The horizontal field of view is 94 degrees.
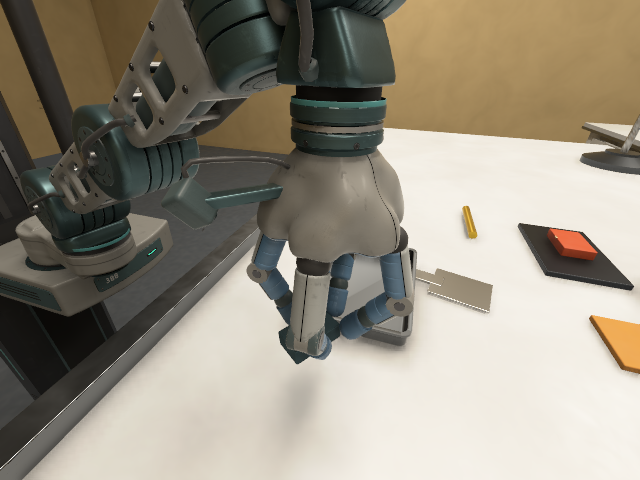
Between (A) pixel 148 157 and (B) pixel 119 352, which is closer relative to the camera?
(A) pixel 148 157

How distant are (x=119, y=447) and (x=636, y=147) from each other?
288.9 cm

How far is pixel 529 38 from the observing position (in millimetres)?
3282

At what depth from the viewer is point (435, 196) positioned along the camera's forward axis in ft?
3.053

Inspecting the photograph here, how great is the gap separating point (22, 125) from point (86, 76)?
1.272 metres

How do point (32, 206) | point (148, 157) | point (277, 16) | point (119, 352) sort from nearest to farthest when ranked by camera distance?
point (277, 16) < point (148, 157) < point (119, 352) < point (32, 206)

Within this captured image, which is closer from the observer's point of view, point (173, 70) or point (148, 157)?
point (173, 70)

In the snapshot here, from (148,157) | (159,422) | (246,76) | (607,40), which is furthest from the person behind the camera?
(607,40)

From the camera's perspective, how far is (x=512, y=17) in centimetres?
324.3

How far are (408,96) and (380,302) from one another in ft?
14.059

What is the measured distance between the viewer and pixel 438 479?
0.288 metres

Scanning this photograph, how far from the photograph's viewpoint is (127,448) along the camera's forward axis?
0.998ft

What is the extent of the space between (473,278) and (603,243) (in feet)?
1.314

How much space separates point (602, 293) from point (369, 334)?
1.501 feet

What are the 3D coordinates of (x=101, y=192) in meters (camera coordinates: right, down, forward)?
(-0.257, -0.056, 0.350)

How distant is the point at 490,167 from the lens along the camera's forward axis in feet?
4.023

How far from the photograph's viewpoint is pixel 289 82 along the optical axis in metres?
0.164

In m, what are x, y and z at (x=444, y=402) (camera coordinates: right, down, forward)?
(0.149, 0.194, 0.355)

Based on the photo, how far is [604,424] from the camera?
33.7cm

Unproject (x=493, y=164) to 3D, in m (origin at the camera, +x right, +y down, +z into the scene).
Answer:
(0.740, -0.322, 1.267)

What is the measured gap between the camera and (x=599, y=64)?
3.213 metres

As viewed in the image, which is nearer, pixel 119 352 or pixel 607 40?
pixel 119 352

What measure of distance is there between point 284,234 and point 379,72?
4.36 inches
